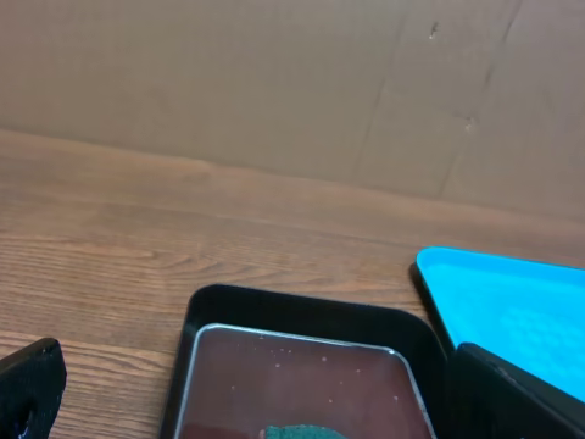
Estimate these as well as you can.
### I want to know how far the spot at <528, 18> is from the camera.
53.5 cm from the camera.

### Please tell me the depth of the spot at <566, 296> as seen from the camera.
Depth: 47.1 cm.

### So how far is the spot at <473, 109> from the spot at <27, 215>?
Approximately 58.9 cm.

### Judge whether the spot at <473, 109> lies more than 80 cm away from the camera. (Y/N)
N

